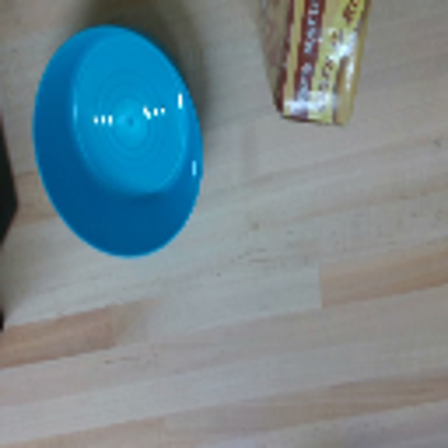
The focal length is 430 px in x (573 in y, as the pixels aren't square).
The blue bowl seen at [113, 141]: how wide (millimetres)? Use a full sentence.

The real width of the blue bowl seen at [113, 141] is roughly 149 mm.

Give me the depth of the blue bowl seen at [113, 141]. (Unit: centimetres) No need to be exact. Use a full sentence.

In this image, the depth of the blue bowl seen at [113, 141] is roughly 41 cm.

